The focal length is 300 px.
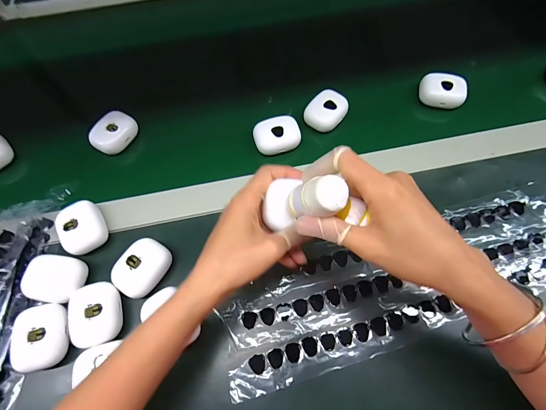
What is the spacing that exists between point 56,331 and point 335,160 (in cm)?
30.5

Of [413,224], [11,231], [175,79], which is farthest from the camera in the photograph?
[175,79]

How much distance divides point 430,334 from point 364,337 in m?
0.063

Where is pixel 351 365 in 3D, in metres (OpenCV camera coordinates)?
(0.077, 0.156, 0.295)

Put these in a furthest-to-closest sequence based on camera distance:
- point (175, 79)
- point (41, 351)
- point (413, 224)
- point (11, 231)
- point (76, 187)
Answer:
point (175, 79) → point (76, 187) → point (11, 231) → point (41, 351) → point (413, 224)

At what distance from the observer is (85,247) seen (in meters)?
0.328

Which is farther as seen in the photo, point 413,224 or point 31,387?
point 31,387

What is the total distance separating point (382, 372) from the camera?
295mm

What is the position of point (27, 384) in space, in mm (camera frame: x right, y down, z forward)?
(-239, 174, 296)

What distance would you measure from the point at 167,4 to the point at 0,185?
19.56 inches

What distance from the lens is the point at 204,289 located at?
20.9 cm

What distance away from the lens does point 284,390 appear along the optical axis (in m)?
0.288

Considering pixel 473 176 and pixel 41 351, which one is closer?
pixel 41 351

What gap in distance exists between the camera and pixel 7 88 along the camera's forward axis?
630 millimetres

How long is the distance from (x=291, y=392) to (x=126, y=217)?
0.264m

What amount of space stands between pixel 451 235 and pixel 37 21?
0.768 metres

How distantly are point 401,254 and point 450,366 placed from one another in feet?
0.578

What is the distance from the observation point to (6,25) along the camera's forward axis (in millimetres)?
549

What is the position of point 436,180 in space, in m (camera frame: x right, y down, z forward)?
(0.196, -0.029, 0.365)

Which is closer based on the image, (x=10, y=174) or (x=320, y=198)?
(x=320, y=198)

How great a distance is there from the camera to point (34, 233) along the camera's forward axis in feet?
1.138

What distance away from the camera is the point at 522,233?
341 mm

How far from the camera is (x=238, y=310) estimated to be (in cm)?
31.6
